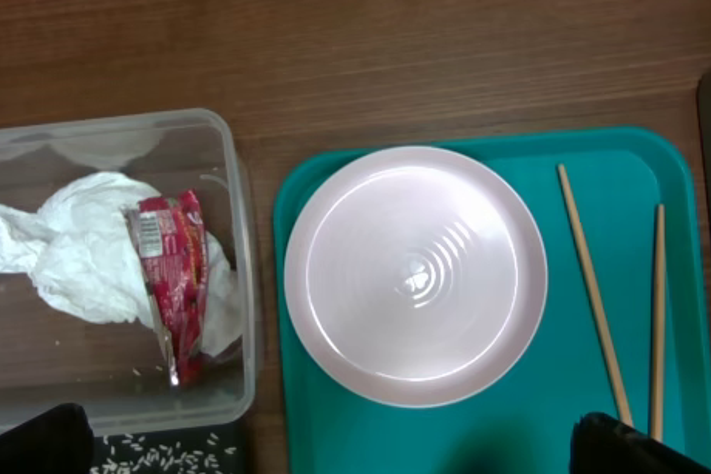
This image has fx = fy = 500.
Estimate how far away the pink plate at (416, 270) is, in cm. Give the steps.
Real size ≈ 19.0 cm
Opposite edges: (285, 277), (546, 277)
Size in the image = 546 - 285 = 261 px
Depth = focal length · real size / size in the image = 500 · 19.0 / 261 = 36.4 cm
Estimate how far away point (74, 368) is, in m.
0.394
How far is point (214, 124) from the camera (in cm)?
29.8
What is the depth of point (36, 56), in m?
0.408
